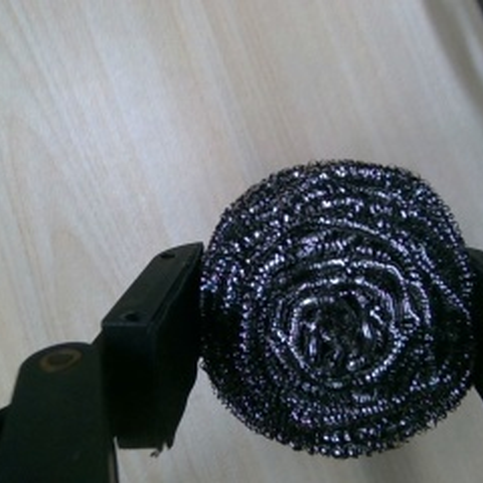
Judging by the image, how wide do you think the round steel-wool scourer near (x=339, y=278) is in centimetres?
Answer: 4.5
